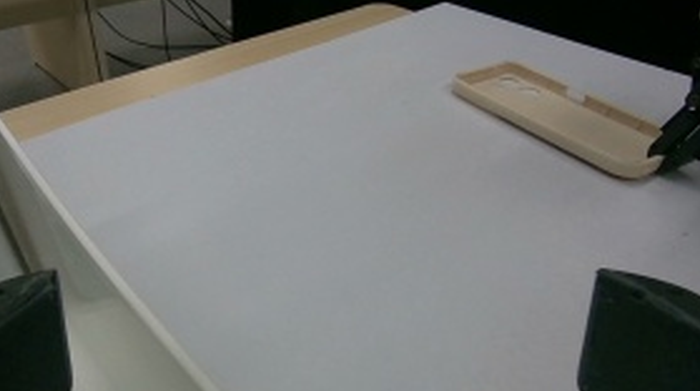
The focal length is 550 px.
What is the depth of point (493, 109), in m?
0.429
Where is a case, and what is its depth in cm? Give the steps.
Location: (553, 111)
Opposite edges: (473, 70), (662, 164)
Apparent size = √((662 - 473)² + (164 - 70)²) = 211 px
Physical size ≈ 16.7 cm
Distance from the camera = focal length × physical size / apparent size = 550 × 16.7 / 211 = 43.5 cm
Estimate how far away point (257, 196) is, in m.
0.347
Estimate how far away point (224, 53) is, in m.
0.561
